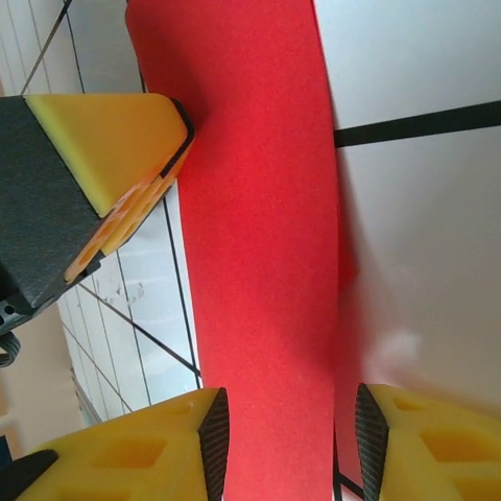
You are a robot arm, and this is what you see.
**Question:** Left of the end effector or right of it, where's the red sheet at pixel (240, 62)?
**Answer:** left

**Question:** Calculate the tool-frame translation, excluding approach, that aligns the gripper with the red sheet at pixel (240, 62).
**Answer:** 0.014 m to the left, 0.069 m up

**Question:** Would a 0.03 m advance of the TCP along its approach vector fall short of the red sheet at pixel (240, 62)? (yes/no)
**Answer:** yes

